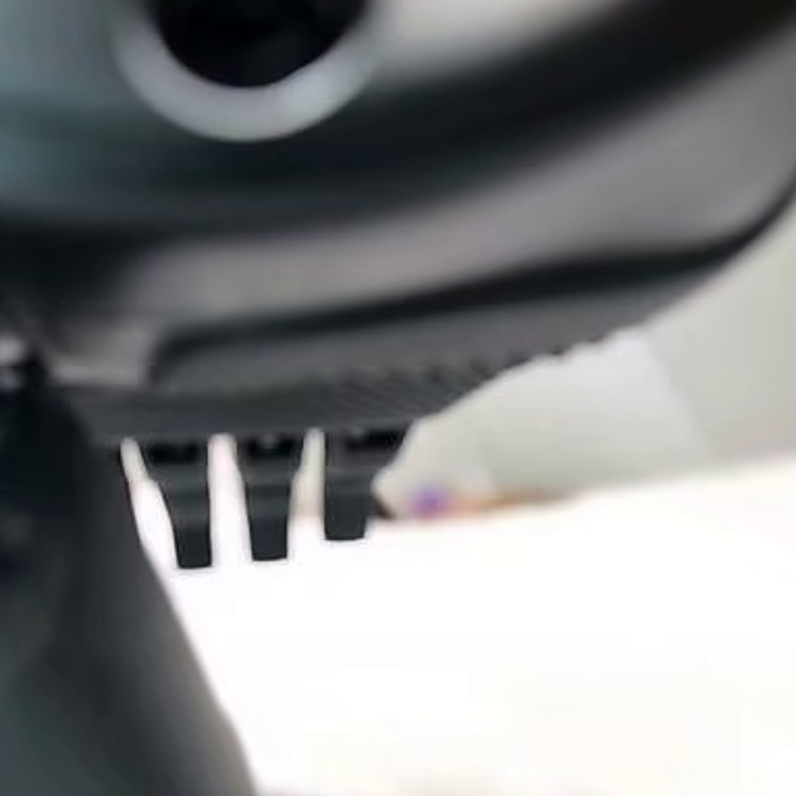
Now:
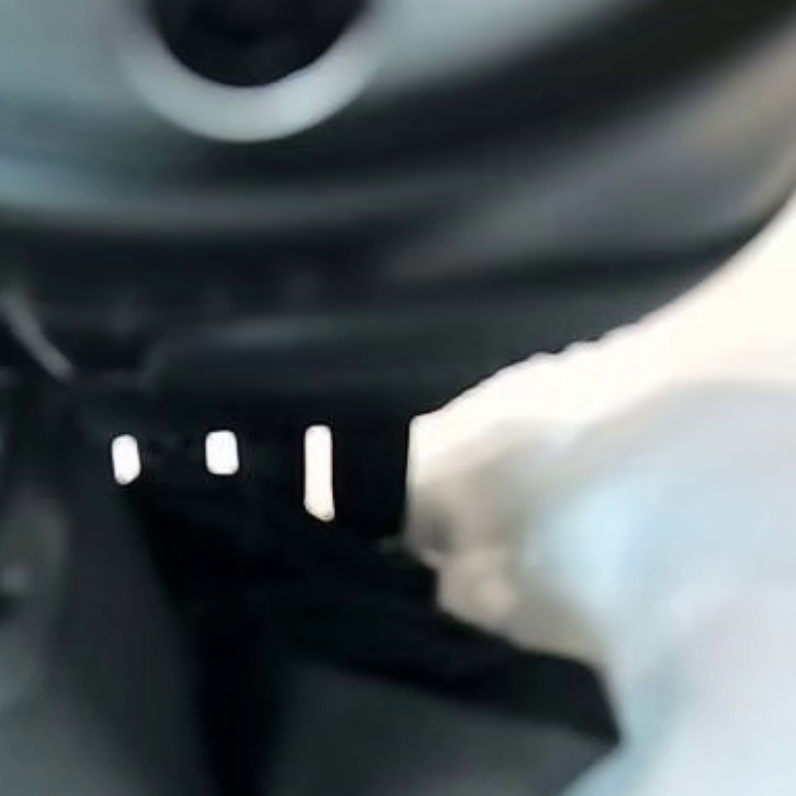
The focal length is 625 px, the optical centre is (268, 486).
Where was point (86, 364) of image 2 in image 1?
on the gripper
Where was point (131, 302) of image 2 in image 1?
moved
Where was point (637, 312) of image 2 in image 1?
on the gripper
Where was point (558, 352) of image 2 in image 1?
on the gripper
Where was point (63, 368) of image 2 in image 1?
on the gripper
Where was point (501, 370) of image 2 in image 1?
on the gripper
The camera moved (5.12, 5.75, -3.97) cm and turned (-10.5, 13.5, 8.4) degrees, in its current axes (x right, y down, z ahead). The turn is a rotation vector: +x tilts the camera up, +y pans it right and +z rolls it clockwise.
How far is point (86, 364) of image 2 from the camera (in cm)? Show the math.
In image 1: it moves with the camera, so can't triangulate
Estimated depth ≈ 5.8 cm
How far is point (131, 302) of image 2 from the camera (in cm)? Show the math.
In image 1: it moved, so can't triangulate
Estimated depth ≈ 5.3 cm
